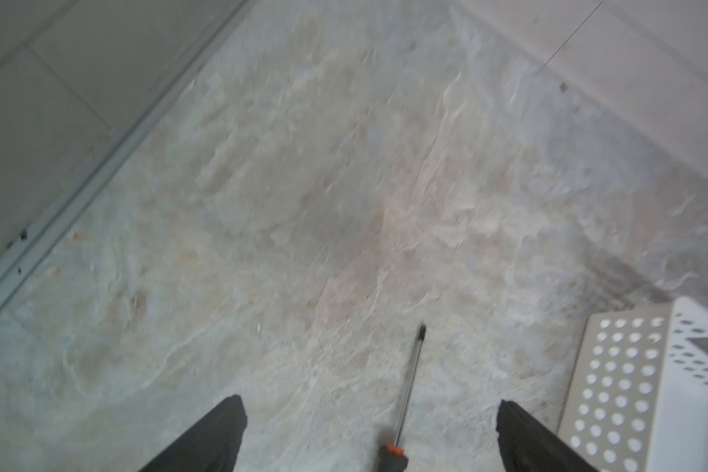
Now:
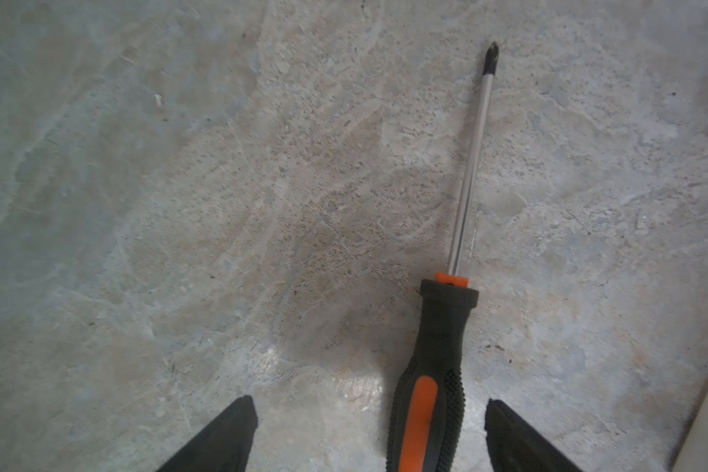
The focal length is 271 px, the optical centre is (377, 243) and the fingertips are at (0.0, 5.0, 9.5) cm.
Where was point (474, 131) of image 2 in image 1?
[413, 363]
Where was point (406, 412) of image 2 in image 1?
out of view
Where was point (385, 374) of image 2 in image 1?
out of view
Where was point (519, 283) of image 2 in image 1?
[431, 451]
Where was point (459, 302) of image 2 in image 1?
[398, 464]
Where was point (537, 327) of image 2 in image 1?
out of view
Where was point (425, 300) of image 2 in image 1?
[380, 460]
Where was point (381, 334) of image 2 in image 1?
out of view
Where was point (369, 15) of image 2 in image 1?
[370, 301]
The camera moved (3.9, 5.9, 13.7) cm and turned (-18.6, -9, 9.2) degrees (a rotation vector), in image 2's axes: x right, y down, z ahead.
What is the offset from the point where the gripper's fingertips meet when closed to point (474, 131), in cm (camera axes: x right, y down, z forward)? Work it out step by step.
Match in image 1: (413, 363)
Lens distortion: small, but non-square pixels can throw off triangulation
Depth by eye ~ 11.9 cm
Right of the camera ~ 4.3 cm
Down from the camera ~ -4.6 cm
Offset = (right, down, depth) - fingertips = (4.3, -4.6, 11.9) - (0.0, 5.0, 9.5) = (4.3, -9.6, 2.4) cm
If I closed now, would that point be between the fingertips? no
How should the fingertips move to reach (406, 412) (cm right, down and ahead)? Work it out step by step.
Match in image 1: out of view, so can't triangulate
Depth by eye ~ 11.4 cm
Right of the camera ~ 1.2 cm
Down from the camera ~ 6.7 cm
Offset = (right, down, depth) - fingertips = (1.2, 6.7, 11.4) - (0.0, 5.0, 9.5) = (1.2, 1.7, 1.9) cm
If I closed now, would that point be between the fingertips? no
